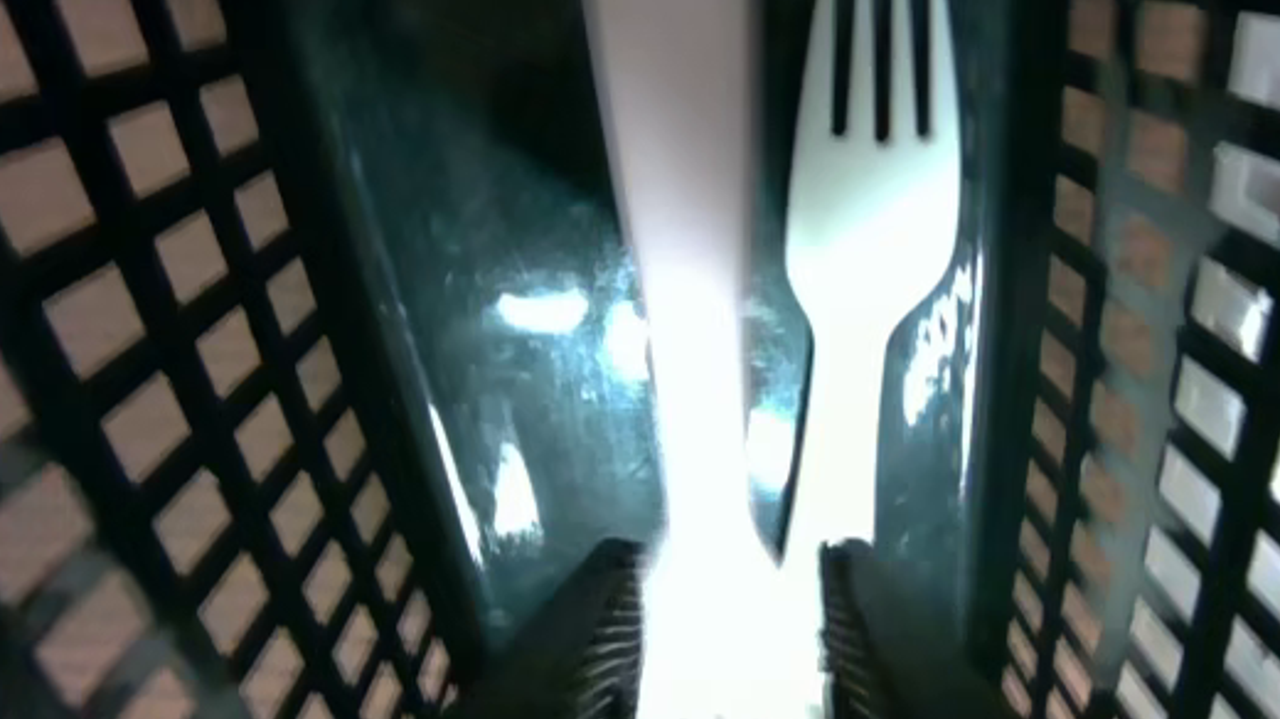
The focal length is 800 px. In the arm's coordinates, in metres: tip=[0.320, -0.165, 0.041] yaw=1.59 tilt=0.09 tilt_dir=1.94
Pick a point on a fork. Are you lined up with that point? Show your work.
Fork: at (872, 188)
Going straight down, the gripper lands at: (689, 386)
Gap right in the picture ≈ 0.029 m
Gap up in the picture ≈ 0.034 m
Picture right, in the arm's axes = (cos(yaw), sin(yaw)) = (cos(1.59), sin(1.59)) = (-0.019, 1.000)
Picture up, in the arm's axes = (-sin(yaw), cos(yaw)) = (-1.000, -0.019)
Move = gap right · picture right + gap up · picture up = 0.029 · (-0.019, 1.000) + 0.034 · (-1.000, -0.019) = (-0.035, 0.028) m
New position = tip + move = (0.320, -0.165) + (-0.035, 0.028) = (0.285, -0.137) m
Distance to move = √((-0.035)² + 0.028²) = 0.045 m
Lined up (within 0.02 m)? 0.045 ≥ 0.02, so no
